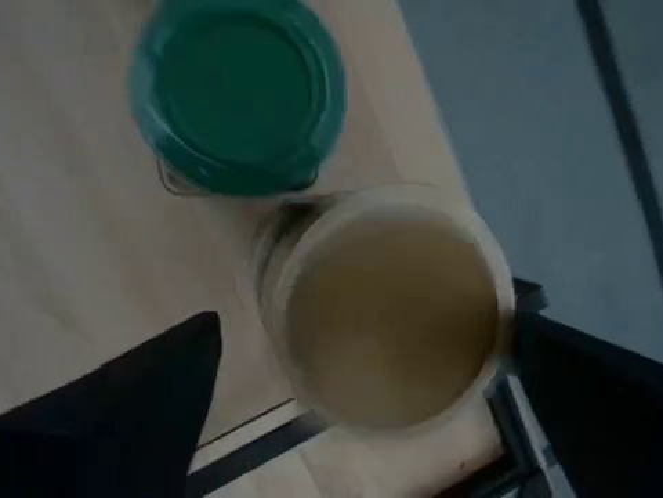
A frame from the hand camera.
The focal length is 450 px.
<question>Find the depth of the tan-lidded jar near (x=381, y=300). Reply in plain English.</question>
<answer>Looks like 10.2 centimeters.</answer>
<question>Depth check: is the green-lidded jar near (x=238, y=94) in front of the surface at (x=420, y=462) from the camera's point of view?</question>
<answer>Yes.</answer>
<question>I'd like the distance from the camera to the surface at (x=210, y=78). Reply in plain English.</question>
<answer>Estimated at 9.2 centimeters.</answer>
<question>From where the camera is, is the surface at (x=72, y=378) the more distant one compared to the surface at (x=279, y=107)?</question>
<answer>Yes.</answer>
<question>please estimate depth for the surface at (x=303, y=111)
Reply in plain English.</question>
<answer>About 9.5 centimeters from the camera.</answer>
